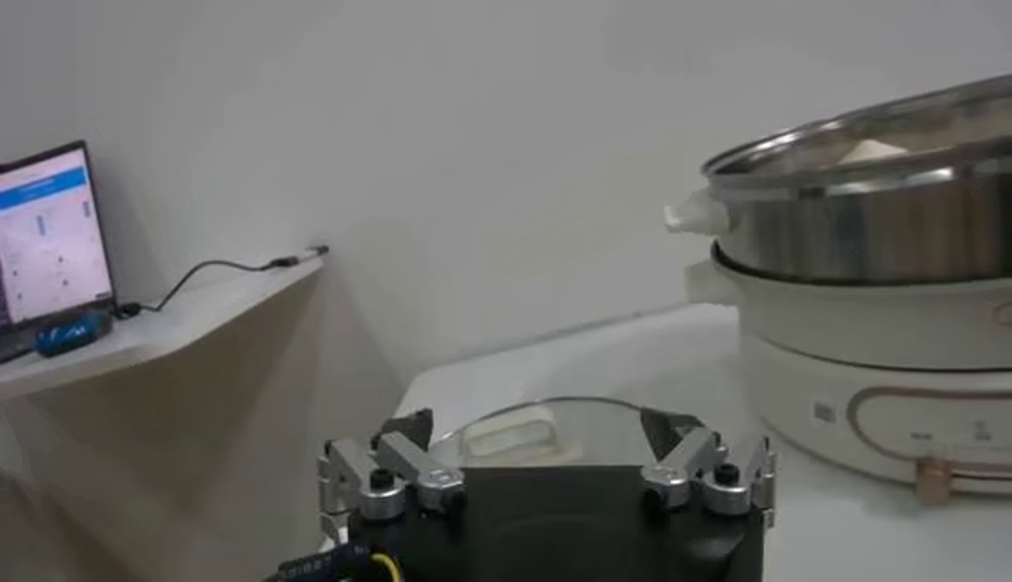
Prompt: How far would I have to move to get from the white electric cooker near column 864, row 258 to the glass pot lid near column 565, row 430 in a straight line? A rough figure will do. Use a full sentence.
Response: The white electric cooker near column 864, row 258 and the glass pot lid near column 565, row 430 are 306 mm apart.

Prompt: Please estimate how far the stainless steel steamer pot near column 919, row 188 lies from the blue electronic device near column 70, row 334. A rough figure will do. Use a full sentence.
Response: The segment joining the stainless steel steamer pot near column 919, row 188 and the blue electronic device near column 70, row 334 has a length of 692 mm.

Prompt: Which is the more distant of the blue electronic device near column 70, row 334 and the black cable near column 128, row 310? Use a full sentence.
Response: Of the blue electronic device near column 70, row 334 and the black cable near column 128, row 310, the camera is farther from the black cable.

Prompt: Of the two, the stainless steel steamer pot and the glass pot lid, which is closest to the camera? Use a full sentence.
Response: Depth-wise, of the stainless steel steamer pot and the glass pot lid, the nearer is the stainless steel steamer pot.

